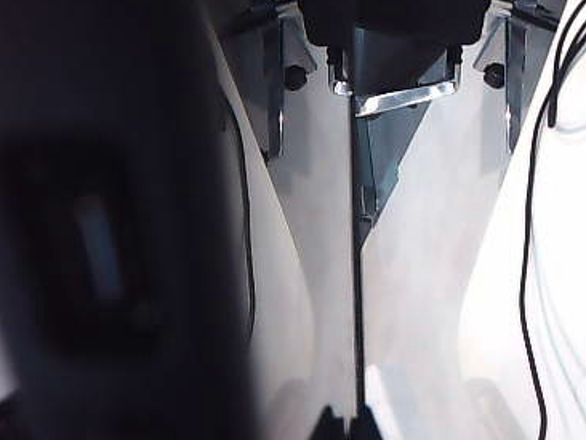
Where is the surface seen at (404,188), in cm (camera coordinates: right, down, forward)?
(40.7, -11.5, 265.1)

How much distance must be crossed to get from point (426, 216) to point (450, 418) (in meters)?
1.867

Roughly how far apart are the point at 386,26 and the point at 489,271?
1053mm

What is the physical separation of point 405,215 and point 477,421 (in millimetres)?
2107

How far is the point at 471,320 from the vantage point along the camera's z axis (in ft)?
1.745

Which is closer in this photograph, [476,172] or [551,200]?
[551,200]

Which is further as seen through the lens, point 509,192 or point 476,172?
point 476,172

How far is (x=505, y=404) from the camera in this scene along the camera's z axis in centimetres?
46.6

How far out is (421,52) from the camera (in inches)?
62.30

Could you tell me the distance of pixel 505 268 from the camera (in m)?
0.491

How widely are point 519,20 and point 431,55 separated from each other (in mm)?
254

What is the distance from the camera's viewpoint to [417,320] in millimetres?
2298

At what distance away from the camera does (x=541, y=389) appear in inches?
16.83

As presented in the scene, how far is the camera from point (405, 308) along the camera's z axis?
7.928ft

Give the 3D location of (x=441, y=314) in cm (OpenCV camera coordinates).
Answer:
(43.1, 27.7, 212.0)

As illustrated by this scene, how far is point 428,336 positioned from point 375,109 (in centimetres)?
81.2

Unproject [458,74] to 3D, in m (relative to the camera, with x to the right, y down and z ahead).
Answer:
(0.372, -0.329, 1.598)

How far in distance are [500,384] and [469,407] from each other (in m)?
0.048

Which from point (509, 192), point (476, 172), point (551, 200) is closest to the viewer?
point (551, 200)

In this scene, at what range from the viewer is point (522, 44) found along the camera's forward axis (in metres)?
1.682

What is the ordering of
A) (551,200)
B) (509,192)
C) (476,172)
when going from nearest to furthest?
1. (551,200)
2. (509,192)
3. (476,172)

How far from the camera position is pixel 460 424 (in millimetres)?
526
